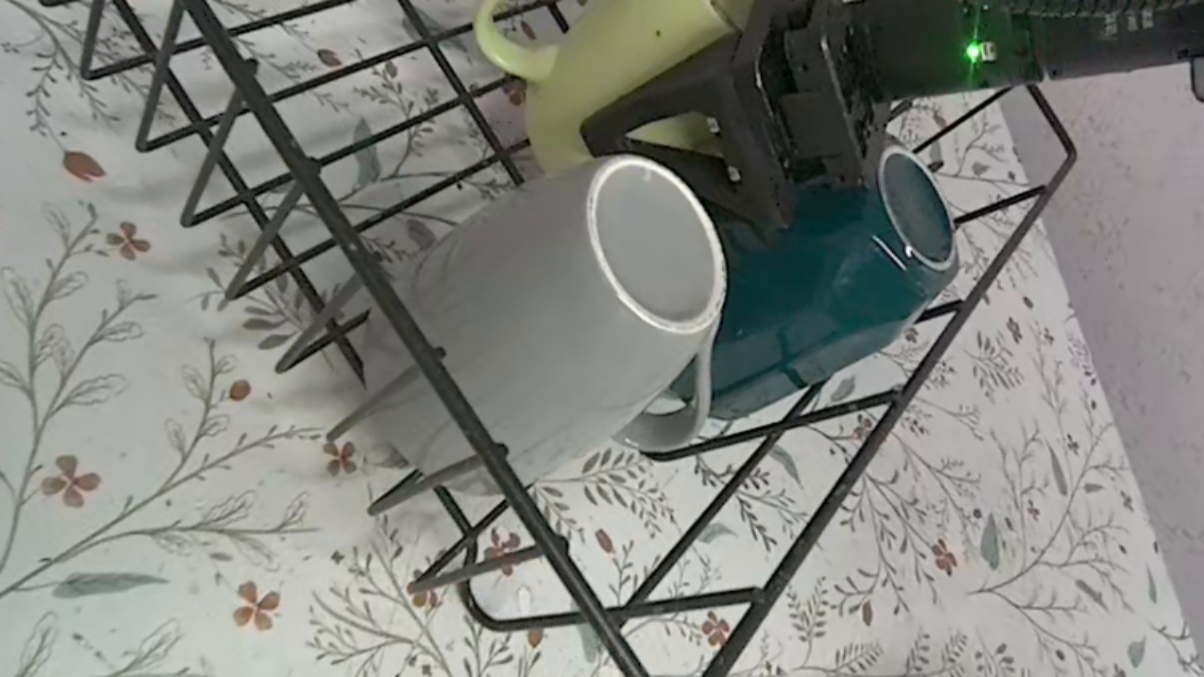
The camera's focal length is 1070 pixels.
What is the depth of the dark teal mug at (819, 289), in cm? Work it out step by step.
Physical size ~ 5.6 cm
Edges: (789, 224), (854, 362)
Size in pixels = sqrt((854 - 789)**2 + (362 - 224)**2) = 153 px
Depth = focal length * physical size / size in pixels = 1070 * 5.6 / 153 = 39.2 cm
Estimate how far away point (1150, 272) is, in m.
0.820
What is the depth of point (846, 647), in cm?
49.1
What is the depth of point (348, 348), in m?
0.365
